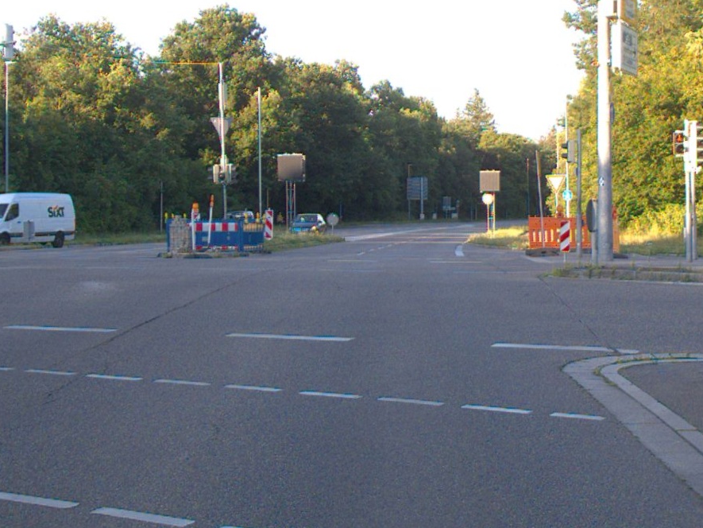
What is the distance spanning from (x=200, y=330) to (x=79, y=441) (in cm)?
669

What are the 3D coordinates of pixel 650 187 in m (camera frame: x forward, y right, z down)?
(59.40, 14.01, -3.43)

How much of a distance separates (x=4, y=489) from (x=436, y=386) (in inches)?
165

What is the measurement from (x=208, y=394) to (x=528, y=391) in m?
2.49

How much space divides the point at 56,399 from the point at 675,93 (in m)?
54.8

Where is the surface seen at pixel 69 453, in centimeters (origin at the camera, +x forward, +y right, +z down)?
(791, -170, 109)

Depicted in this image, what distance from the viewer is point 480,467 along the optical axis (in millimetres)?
7466

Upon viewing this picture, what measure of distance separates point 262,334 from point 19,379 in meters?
3.82

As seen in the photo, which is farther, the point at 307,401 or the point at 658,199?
the point at 658,199

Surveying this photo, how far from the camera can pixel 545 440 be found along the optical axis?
26.8ft

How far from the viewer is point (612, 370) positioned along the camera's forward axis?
1123 centimetres

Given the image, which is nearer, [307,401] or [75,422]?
[75,422]

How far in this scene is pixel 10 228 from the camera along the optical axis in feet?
200

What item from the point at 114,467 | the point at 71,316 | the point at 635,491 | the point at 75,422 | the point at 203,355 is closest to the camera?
the point at 635,491

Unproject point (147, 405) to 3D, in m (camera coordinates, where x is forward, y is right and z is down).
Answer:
(9.57, -1.49, 0.99)

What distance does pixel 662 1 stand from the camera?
7567 centimetres

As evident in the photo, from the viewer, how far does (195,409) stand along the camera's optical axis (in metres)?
9.33

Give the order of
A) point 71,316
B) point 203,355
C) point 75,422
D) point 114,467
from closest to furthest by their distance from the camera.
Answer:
point 114,467, point 75,422, point 203,355, point 71,316

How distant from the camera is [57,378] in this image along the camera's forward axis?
1115cm

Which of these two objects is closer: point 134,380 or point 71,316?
point 134,380

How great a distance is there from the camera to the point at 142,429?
857 cm

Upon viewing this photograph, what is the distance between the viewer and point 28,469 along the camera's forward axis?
7415mm

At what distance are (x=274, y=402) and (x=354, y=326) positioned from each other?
550 centimetres
